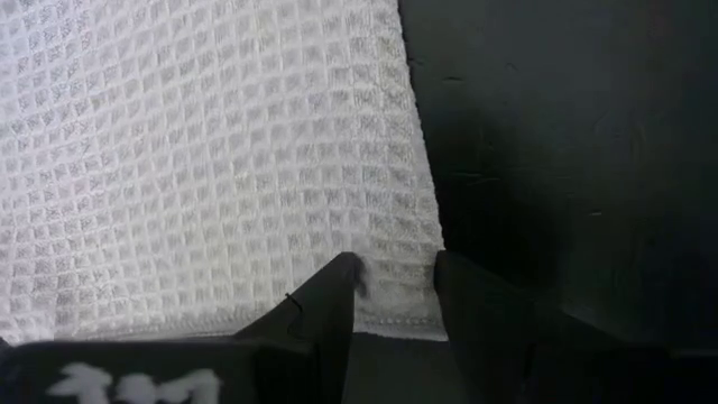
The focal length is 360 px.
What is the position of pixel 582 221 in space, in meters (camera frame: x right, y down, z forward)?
(0.056, 0.005, 0.092)

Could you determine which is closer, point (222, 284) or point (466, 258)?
point (466, 258)

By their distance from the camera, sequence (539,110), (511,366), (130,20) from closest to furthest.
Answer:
(511,366) < (539,110) < (130,20)

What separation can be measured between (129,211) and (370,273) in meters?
0.092

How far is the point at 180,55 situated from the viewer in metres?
0.116

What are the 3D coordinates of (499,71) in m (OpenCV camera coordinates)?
(0.035, -0.033, 0.091)

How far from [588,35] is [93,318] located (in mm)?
190

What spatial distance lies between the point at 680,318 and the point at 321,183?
102mm

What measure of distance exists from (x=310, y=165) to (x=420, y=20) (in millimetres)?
51

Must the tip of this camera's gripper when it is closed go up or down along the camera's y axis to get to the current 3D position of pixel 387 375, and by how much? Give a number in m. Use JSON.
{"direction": "down", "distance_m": 0.037}

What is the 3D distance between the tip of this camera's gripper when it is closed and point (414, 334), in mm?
22

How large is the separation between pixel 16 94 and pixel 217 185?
0.286ft

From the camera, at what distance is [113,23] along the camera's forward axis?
119 mm

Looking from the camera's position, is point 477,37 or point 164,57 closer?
point 477,37

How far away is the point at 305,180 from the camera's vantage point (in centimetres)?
11.2

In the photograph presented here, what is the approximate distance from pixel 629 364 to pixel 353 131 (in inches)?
3.25

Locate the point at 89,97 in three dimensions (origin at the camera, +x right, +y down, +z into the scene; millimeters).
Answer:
(-96, -38, 127)

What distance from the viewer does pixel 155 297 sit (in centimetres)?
13.4

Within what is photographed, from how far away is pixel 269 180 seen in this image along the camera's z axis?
11.5cm

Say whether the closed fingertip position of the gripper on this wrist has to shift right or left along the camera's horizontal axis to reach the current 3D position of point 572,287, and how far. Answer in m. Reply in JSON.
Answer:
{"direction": "right", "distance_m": 0.046}

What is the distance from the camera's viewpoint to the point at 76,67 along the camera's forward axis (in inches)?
4.96

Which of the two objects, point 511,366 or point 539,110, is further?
point 539,110

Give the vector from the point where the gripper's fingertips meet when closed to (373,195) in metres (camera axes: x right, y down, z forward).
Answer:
(-0.007, -0.021, -0.003)

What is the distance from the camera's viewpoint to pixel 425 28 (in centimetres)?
9.6

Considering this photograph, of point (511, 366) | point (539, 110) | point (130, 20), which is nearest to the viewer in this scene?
point (511, 366)

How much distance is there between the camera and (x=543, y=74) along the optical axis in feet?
0.291

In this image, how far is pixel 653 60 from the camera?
0.083m
